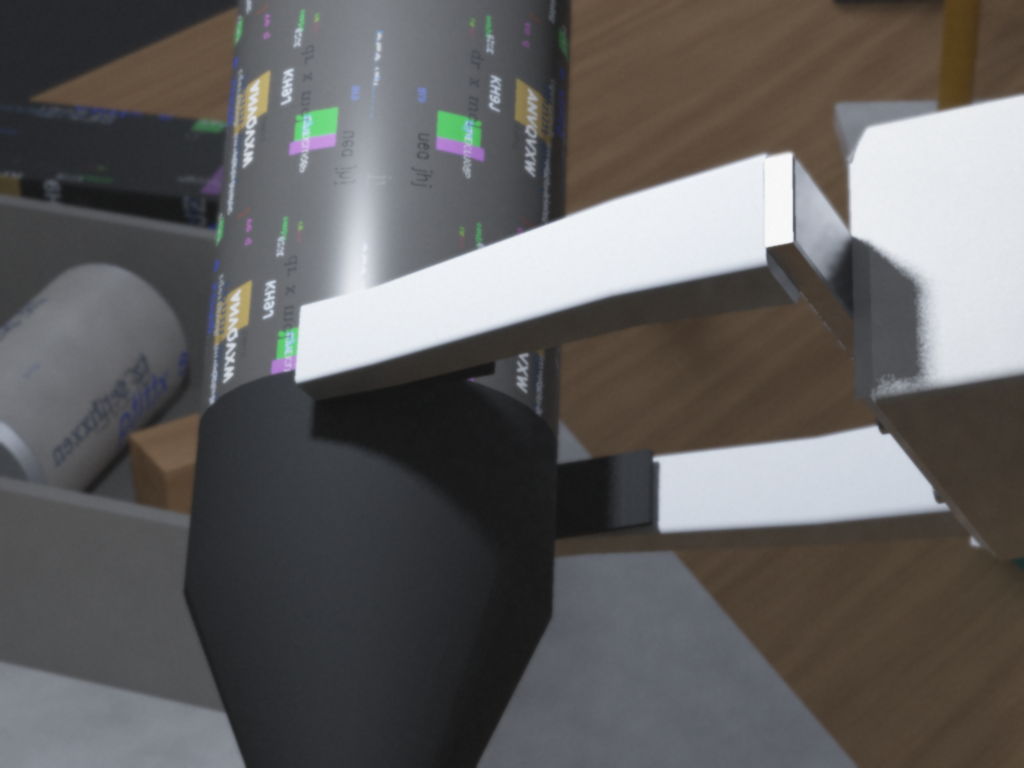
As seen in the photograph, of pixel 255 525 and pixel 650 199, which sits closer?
pixel 650 199

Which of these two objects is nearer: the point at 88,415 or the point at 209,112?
the point at 88,415

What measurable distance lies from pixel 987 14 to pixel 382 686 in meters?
1.026

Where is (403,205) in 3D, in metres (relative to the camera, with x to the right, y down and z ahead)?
(-0.022, -0.037, 0.561)

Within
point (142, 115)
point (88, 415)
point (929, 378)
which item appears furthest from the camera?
point (142, 115)

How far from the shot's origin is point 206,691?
3.110ft

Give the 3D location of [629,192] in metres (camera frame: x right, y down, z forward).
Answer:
(0.056, -0.091, 1.298)

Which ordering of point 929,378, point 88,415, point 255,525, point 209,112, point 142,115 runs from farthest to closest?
1. point 209,112
2. point 142,115
3. point 88,415
4. point 255,525
5. point 929,378

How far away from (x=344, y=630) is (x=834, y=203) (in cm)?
79.1

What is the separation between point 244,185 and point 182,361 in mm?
521

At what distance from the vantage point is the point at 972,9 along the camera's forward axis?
1.281 metres

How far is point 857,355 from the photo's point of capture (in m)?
0.494

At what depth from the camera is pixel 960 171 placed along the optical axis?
1.628ft

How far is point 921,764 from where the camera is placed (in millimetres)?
922

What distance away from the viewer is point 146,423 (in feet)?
3.650

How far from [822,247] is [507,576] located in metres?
0.099

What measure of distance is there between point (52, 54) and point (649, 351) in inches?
83.01

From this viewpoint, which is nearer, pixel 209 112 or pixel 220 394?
pixel 220 394

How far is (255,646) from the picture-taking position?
53.5 cm

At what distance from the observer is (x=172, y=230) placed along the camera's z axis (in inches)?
43.42

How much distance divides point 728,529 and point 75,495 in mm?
397

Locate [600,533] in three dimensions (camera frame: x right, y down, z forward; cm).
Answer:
(1.9, 3.2, 59.4)

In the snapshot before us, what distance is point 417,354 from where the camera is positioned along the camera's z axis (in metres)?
0.518
